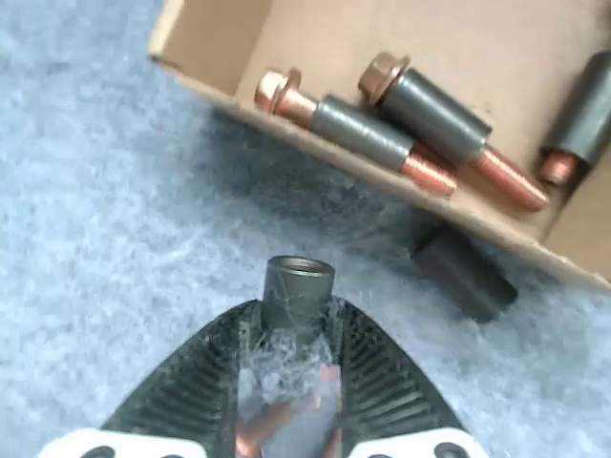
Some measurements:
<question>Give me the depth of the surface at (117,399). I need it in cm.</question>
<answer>17.2 cm</answer>
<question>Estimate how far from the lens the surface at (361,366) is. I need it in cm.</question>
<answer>9.5 cm</answer>
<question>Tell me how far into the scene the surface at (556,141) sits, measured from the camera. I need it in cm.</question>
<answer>13.5 cm</answer>
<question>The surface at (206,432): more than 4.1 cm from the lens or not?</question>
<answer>Yes</answer>
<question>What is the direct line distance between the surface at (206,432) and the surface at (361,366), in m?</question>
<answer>0.035 m</answer>
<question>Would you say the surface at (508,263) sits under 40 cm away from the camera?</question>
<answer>Yes</answer>
